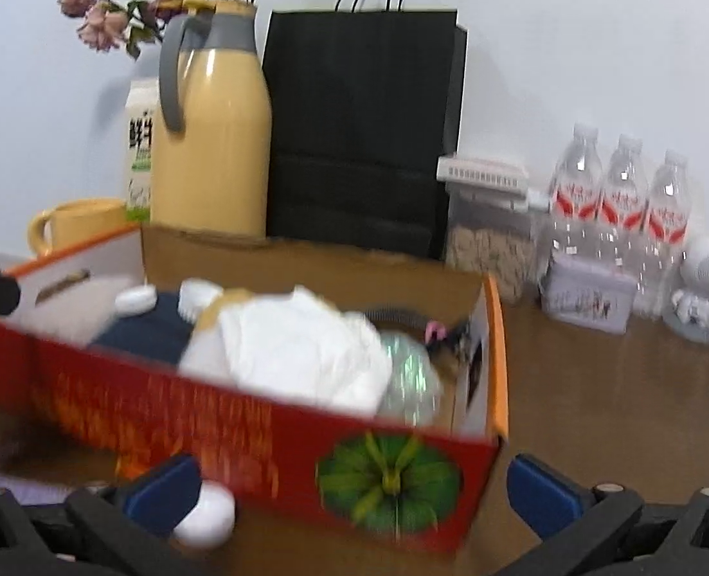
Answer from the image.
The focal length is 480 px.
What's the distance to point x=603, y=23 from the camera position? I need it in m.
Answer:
about 0.500 meters
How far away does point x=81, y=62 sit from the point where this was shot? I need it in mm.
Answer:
about 794 millimeters
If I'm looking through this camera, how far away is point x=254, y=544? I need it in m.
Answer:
about 0.184 meters
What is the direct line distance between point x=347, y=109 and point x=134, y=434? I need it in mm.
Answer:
about 459 millimeters
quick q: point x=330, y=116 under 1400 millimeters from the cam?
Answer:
yes
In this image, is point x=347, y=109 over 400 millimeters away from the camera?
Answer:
yes
